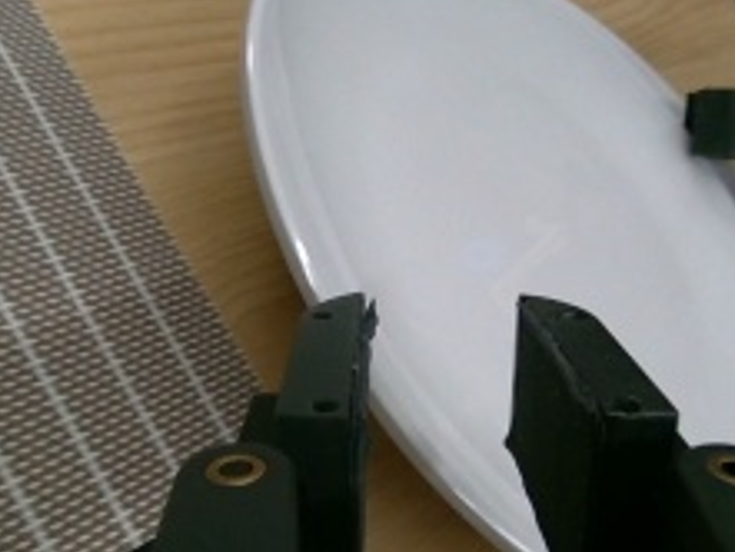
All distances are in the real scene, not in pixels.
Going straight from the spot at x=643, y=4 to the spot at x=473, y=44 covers 0.24 metres.
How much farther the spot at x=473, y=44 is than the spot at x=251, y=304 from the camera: 0.03 metres.
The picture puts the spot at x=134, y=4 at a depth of 0.19 metres.
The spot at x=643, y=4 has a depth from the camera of 0.39 metres.
